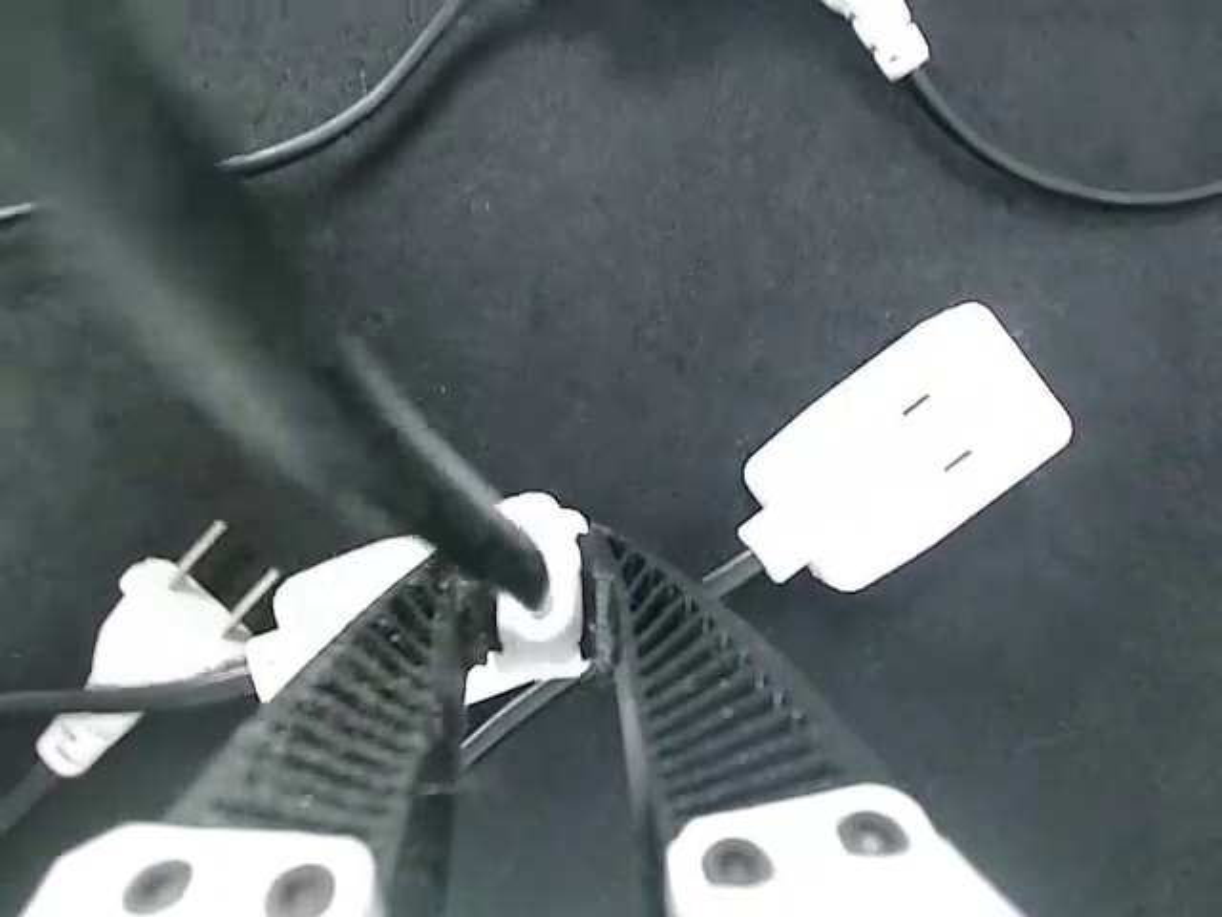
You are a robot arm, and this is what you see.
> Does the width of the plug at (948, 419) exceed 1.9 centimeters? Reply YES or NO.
YES
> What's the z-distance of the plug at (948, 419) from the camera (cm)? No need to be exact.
15
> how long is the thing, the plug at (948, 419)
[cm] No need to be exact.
6
